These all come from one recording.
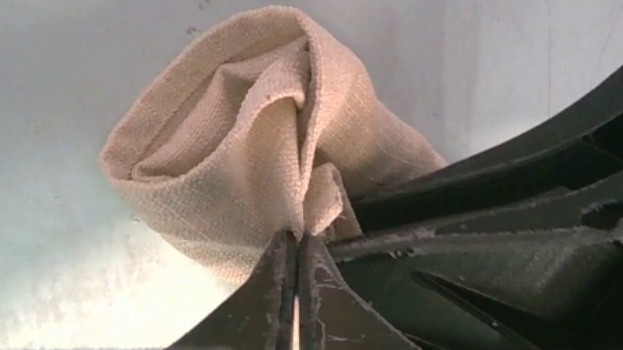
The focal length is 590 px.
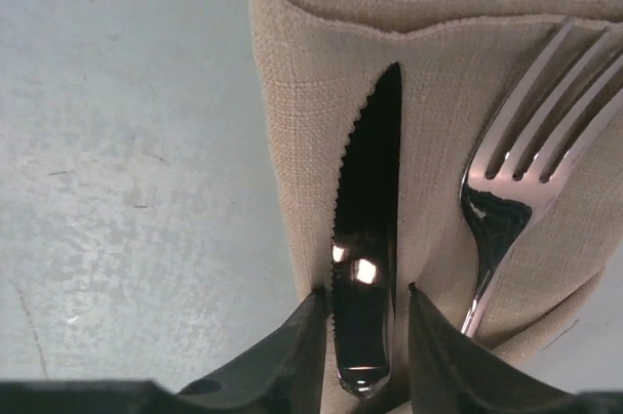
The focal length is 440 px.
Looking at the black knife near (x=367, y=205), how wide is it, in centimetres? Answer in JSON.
{"result_cm": 1.8}
